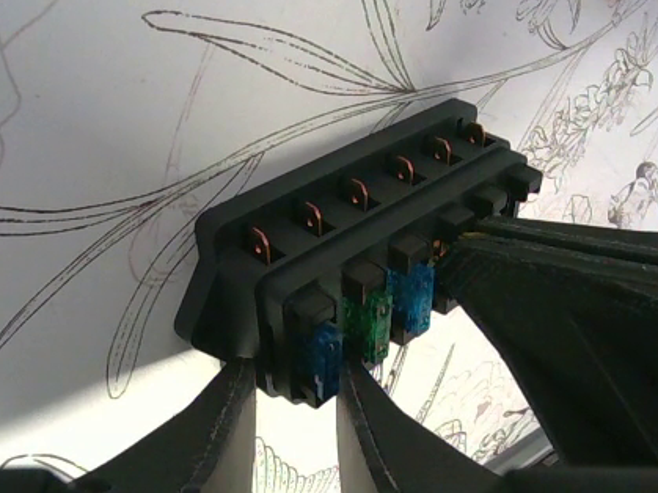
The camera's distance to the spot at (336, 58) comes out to 14.8 cm.
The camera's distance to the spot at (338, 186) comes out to 15.4 cm.
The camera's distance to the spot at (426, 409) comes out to 27.0 cm.
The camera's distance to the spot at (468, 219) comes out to 15.5 cm.
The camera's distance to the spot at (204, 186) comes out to 13.5 cm.
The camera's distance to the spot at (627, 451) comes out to 12.4 cm.
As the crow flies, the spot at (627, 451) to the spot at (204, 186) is 10.4 cm.
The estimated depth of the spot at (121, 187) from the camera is 12.1 cm.
